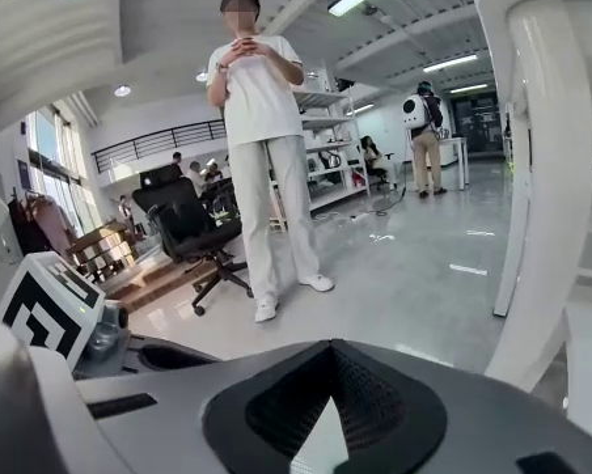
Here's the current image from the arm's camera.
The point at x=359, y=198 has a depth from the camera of 3.31 meters.
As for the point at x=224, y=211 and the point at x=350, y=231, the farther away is the point at x=224, y=211.
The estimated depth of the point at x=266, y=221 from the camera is 0.99 meters.
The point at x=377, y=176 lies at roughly 3.87 meters from the camera.
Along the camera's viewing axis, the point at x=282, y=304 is 1.10 meters out.
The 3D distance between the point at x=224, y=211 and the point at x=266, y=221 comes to 2.54 meters.
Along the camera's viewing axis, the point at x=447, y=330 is 0.57 meters out.
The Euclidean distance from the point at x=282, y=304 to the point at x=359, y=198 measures 2.72 meters.
